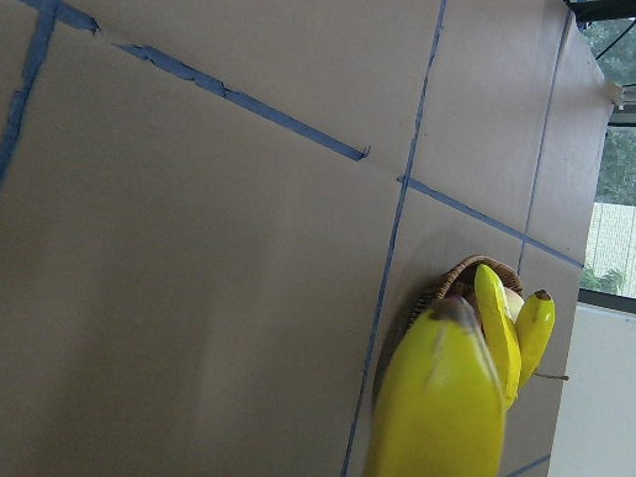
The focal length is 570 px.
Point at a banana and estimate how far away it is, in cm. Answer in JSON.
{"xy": [535, 319], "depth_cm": 64.9}
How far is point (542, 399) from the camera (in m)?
1.09
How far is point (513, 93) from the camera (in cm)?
82.1
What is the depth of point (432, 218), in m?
0.67
